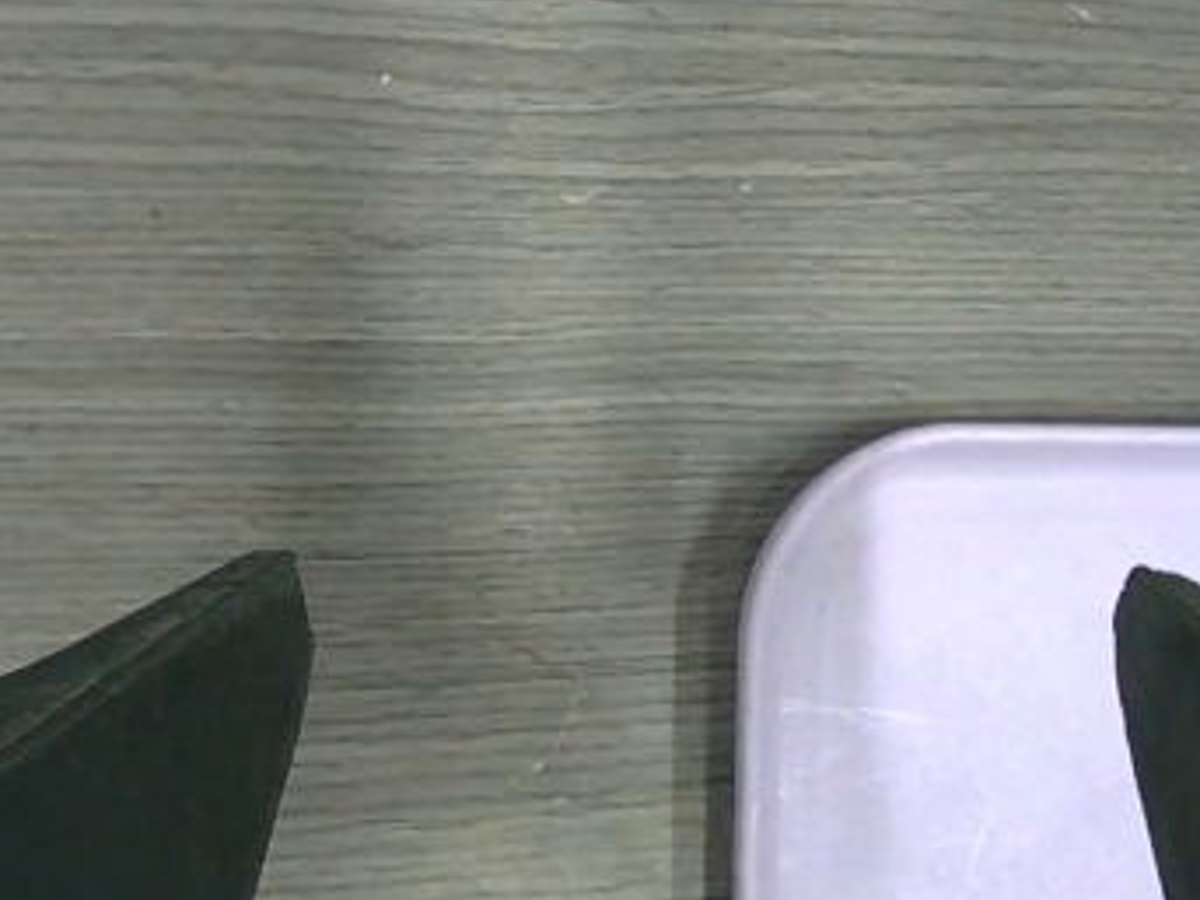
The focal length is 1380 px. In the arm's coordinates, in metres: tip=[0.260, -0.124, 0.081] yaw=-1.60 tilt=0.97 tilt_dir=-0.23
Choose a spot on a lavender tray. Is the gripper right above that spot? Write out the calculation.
Lavender tray: pixel (1079, 639)
Going straight down, the gripper lands at: (594, 564)
Gap right in the image ≈ 0.083 m
Gap up in the image ≈ -0.013 m
Image right, in the arm's axes = (cos(yaw), sin(yaw)) = (cos(-1.60), sin(-1.60)) = (-0.029, -1.000)
Image up, in the arm's axes = (-sin(yaw), cos(yaw)) = (1.000, -0.029)
Move = gap right · image right + gap up · image up = 0.083 · (-0.029, -1.000) + (-0.013) · (1.000, -0.029) = (-0.015, -0.083) m
New position = tip + move = (0.260, -0.124) + (-0.015, -0.083) = (0.245, -0.207) m
Distance to move = √((-0.015)² + (-0.083)²) = 0.084 m
Lined up (within 0.02 m)? 0.084 ≥ 0.02, so no
